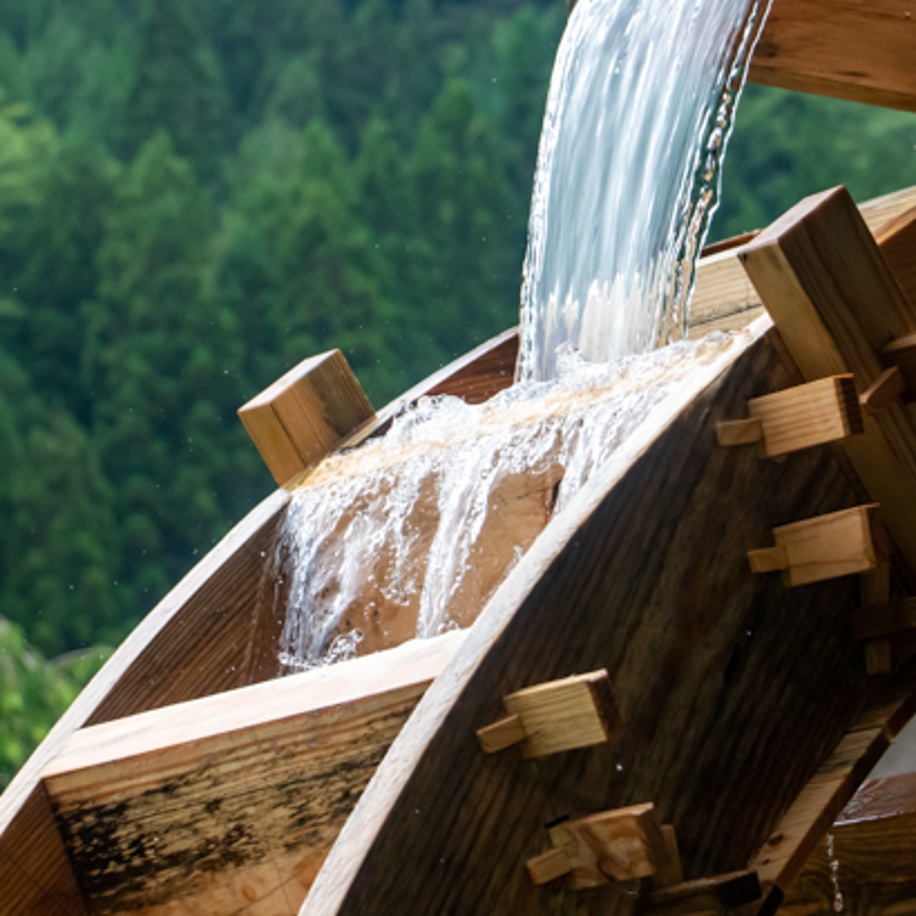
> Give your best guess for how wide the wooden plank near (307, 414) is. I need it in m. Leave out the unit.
0.11
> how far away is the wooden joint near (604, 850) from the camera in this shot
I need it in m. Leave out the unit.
2.46
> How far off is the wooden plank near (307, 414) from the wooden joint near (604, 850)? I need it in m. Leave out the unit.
1.01
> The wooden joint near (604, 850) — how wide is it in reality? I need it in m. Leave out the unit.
0.07
